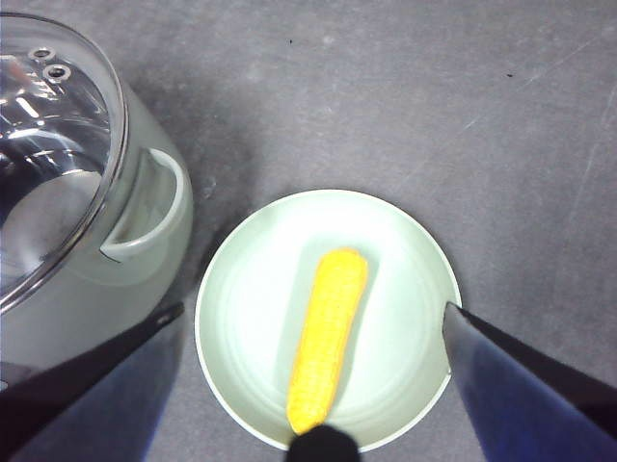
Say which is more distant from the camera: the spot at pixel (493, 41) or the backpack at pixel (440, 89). backpack not visible
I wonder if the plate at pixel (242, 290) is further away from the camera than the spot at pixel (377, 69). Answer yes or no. no
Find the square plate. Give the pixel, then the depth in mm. can't see any square plate
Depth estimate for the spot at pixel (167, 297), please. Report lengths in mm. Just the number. 369
